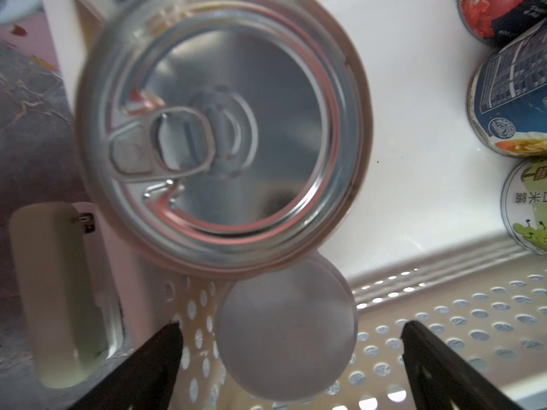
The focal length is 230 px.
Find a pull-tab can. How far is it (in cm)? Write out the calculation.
Pixel: (221, 135)
Edge pixels: (76, 139), (369, 139)
Apparent size = 369 - 76 = 293 px
Real size ≈ 8.7 cm
Depth = focal length * real size / apparent size = 230 * 8.7 / 293 = 6.8 cm
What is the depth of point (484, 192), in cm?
18.6
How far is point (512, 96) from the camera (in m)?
0.149
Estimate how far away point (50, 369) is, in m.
0.134
